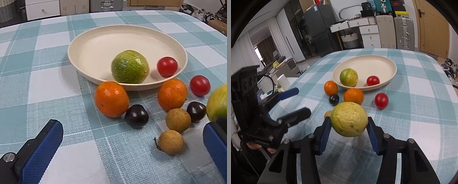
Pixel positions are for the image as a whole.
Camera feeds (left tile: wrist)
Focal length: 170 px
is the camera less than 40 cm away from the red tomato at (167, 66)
Yes
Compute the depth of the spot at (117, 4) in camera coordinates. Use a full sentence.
The spot at (117, 4) lies at roughly 157.5 cm from the camera.
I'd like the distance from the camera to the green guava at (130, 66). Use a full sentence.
The estimated depth of the green guava at (130, 66) from the camera is 20.5 cm.
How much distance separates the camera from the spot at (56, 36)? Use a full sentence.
The z-distance from the camera to the spot at (56, 36) is 37.0 cm.
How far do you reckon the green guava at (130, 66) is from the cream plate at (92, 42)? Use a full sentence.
In the real scene, the green guava at (130, 66) and the cream plate at (92, 42) are separated by 14.4 cm, point to point.
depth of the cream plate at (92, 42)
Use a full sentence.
The cream plate at (92, 42) appears at a camera distance of 31.9 cm.
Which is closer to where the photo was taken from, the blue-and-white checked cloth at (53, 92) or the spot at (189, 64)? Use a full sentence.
The blue-and-white checked cloth at (53, 92) and the spot at (189, 64) differ in depth, and the closer of them is the blue-and-white checked cloth at (53, 92).
